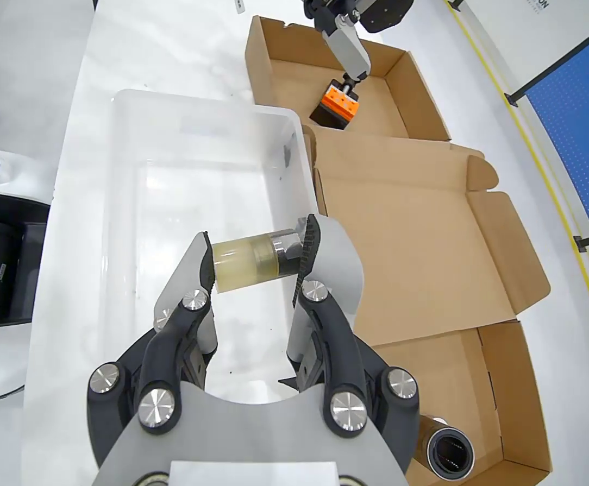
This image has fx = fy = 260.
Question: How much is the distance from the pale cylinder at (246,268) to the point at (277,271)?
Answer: 1.6 centimeters

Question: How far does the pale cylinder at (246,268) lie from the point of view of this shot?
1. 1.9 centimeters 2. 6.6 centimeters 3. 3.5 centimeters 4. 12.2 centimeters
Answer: 4

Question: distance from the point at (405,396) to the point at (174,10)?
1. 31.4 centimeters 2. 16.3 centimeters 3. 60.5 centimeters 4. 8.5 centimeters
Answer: 3

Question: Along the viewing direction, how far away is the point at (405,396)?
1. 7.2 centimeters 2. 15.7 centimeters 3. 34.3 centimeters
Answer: 1

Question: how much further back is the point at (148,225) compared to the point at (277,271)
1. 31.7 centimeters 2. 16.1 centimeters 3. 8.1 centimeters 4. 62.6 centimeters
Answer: 2

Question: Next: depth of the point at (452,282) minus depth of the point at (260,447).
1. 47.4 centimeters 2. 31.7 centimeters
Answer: 2

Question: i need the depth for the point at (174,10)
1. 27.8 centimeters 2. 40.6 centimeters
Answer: 2

